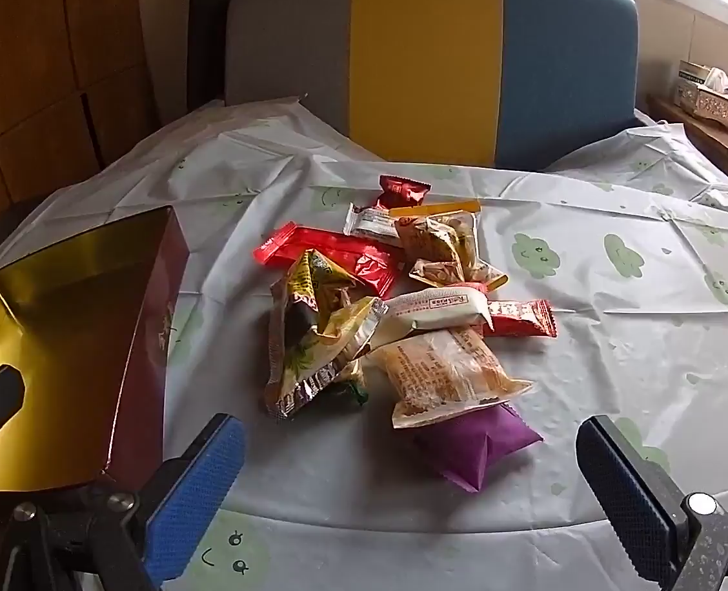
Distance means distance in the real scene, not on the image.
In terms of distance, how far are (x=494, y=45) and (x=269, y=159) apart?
0.646 metres

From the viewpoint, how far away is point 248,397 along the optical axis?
0.775ft

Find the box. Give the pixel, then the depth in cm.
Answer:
(91, 340), 28.5 cm

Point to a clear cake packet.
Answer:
[446,376]

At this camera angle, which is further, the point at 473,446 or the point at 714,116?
the point at 714,116

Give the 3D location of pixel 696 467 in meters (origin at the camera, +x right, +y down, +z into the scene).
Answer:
(0.202, 0.108, 0.164)

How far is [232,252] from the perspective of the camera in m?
0.356

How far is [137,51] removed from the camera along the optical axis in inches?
44.10

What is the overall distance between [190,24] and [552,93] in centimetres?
109.7

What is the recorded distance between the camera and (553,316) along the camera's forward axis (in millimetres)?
278

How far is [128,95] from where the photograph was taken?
113.9 centimetres

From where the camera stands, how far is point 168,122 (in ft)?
4.508

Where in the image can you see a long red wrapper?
(336, 253)

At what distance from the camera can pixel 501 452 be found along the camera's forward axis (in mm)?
181

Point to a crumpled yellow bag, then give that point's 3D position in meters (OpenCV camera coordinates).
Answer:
(317, 334), at (-0.023, 0.019, 0.197)

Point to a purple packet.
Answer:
(478, 447)

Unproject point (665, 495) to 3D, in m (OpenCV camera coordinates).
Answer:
(0.062, 0.042, 0.057)

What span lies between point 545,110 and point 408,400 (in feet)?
3.034

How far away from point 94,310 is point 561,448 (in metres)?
0.396

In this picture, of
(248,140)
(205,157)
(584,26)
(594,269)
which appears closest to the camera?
(594,269)

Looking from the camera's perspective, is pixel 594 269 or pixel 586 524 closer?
pixel 586 524

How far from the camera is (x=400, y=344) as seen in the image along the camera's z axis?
0.770ft
